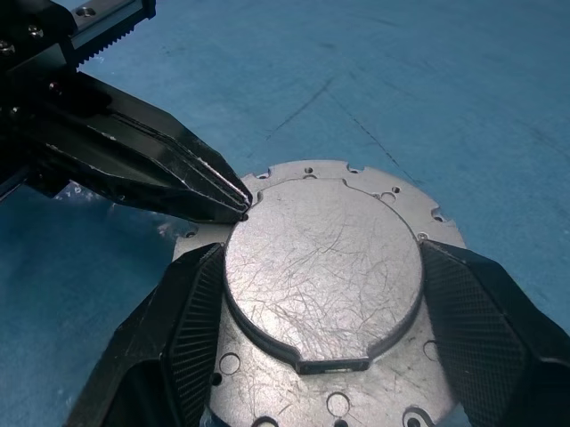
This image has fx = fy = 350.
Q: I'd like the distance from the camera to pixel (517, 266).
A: 140 mm
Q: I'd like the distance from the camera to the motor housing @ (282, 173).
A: 125 mm
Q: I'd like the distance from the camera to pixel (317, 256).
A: 96 mm
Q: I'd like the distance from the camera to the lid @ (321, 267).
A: 94 mm
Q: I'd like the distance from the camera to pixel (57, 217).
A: 151 mm
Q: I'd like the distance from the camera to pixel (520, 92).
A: 206 mm
